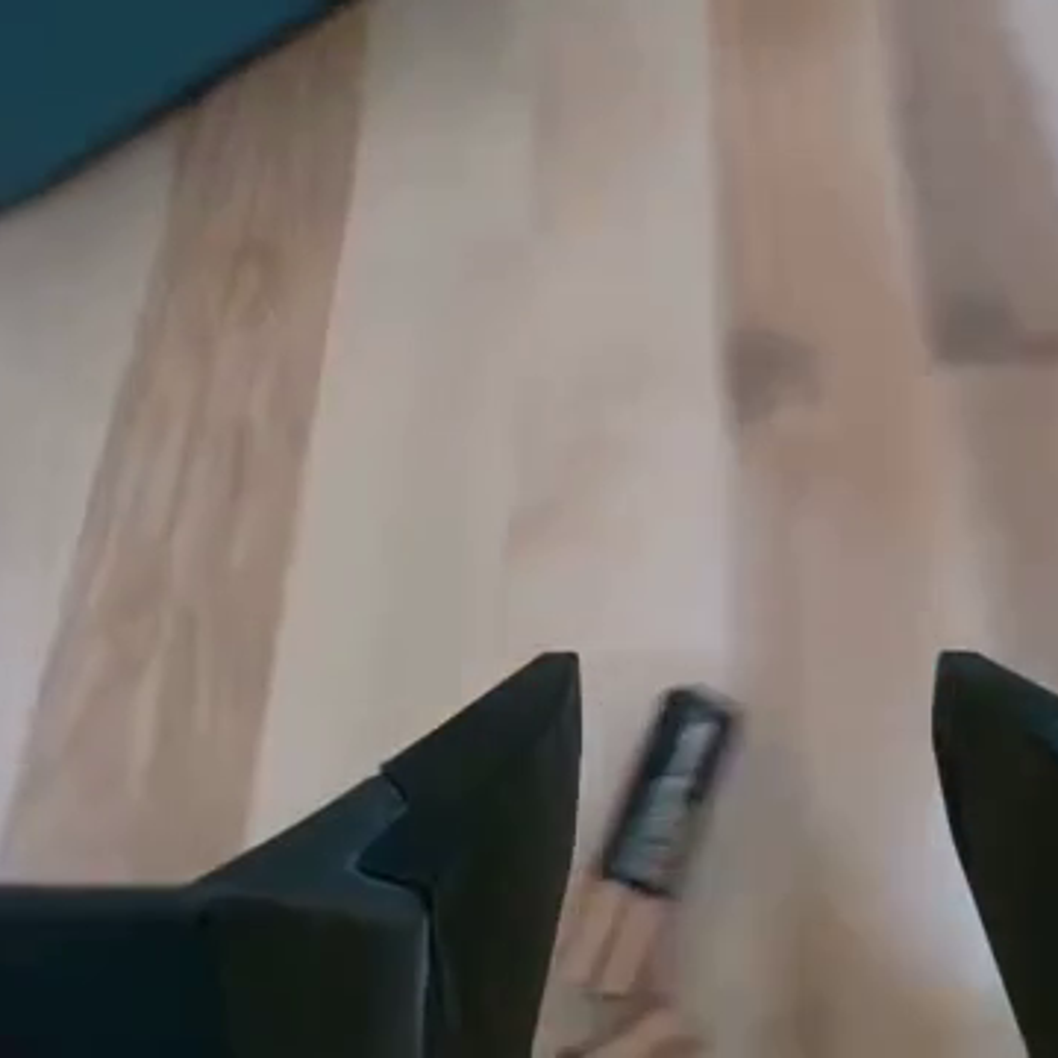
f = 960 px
Can you tell how far the black-and-copper Duracell battery @ (633, 891) is from the camera?
(a) 15 cm
(b) 29 cm
Answer: (a) 15 cm
I need the length of the black-and-copper Duracell battery @ (633, 891).
(a) 3 cm
(b) 5 cm
(c) 1 cm
(d) 2 cm
Answer: (b) 5 cm
